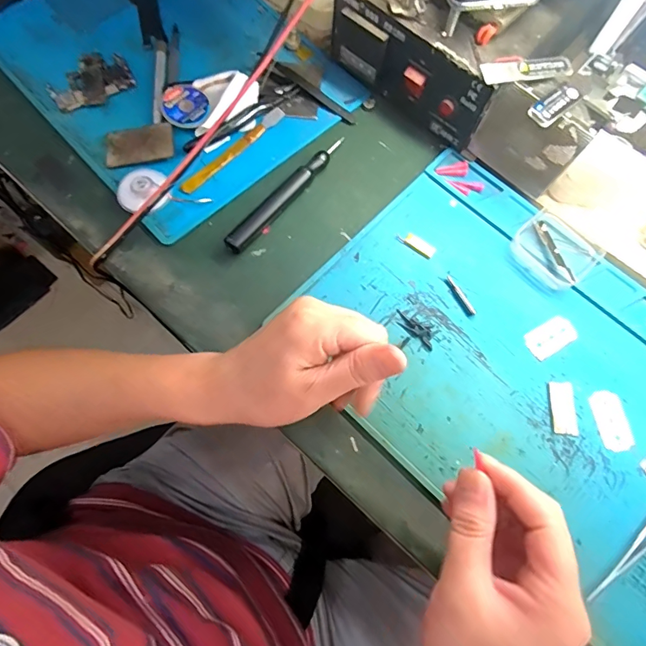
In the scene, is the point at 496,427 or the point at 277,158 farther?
the point at 277,158

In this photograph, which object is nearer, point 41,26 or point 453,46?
point 453,46

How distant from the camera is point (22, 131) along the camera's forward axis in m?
0.384

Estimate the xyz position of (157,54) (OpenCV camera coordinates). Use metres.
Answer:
(-0.160, -0.260, 0.410)

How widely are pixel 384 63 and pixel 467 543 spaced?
36.9 cm

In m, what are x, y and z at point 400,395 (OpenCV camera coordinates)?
(0.059, 0.055, 0.329)

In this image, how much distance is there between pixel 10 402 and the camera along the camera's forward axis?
0.314m

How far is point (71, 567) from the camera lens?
11.27 inches

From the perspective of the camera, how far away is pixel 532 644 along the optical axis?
8.11 inches

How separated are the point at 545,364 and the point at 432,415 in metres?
0.101

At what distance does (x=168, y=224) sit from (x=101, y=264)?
0.063 m

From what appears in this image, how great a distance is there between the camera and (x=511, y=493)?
23.0 cm

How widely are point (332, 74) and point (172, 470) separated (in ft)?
1.478

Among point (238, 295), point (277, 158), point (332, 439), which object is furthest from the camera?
point (277, 158)

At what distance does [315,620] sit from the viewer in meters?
0.468

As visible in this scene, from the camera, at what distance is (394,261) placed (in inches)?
14.32

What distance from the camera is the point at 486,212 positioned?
0.377 meters

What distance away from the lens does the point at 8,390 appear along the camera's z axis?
1.037 feet

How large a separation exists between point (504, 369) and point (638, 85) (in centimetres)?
35.0

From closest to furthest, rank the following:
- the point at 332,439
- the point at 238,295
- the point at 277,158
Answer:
the point at 332,439 → the point at 238,295 → the point at 277,158

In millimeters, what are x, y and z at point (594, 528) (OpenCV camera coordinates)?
(190, 143, 303)

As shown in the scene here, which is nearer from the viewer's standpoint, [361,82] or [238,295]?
[238,295]

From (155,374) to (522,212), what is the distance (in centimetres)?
33.0
